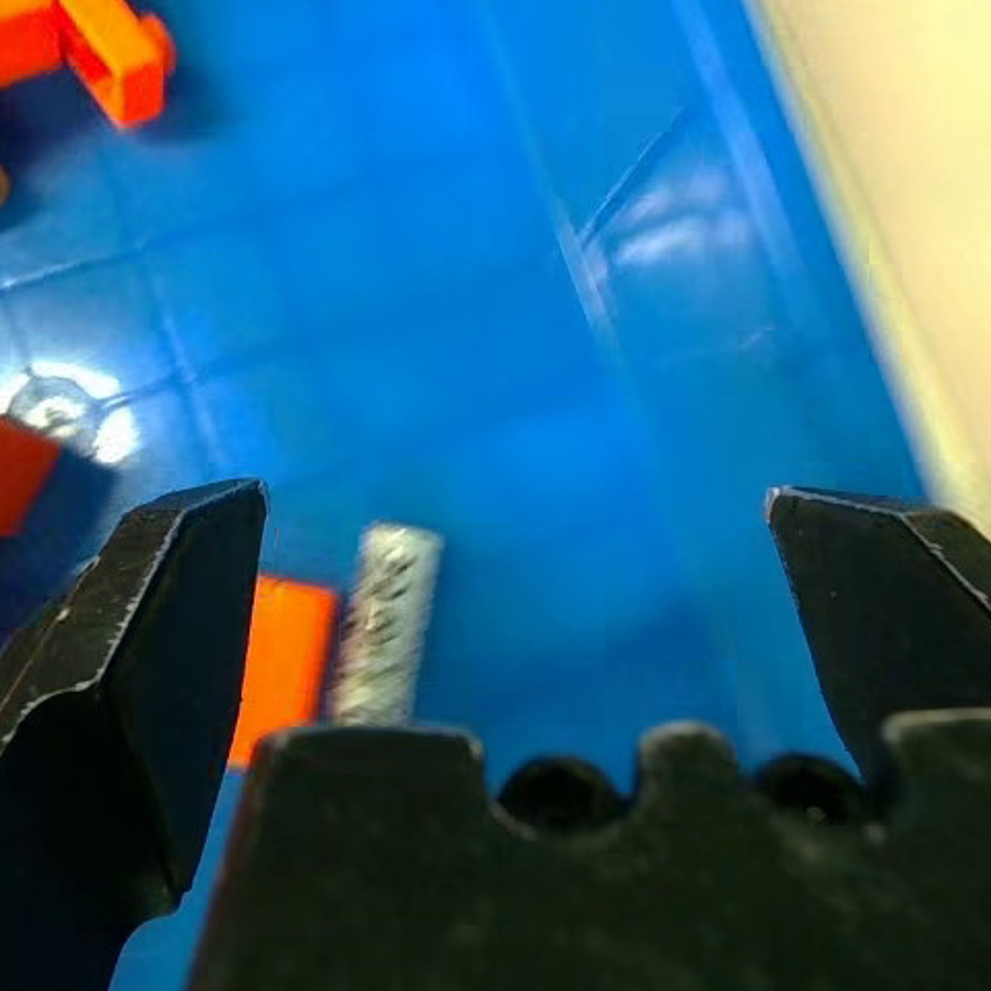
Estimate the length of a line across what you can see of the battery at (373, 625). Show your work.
Physical span ≈ 1.4 cm
Edges: (343, 620), (424, 635)
Span in pixels = √((424 − 343)² + (635 − 620)²) = 82 px
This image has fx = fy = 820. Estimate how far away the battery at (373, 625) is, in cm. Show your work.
Distance = focal length × physical span ÷ span in pixels = 820 × 1.4 ÷ 82 = 14.0 cm
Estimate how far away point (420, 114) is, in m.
0.154
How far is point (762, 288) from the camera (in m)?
0.108
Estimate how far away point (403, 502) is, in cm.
14.4
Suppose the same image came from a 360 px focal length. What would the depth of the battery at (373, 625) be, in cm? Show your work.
Distance = focal length × physical span ÷ span in pixels = 360 × 1.4 ÷ 82 = 6.1 cm
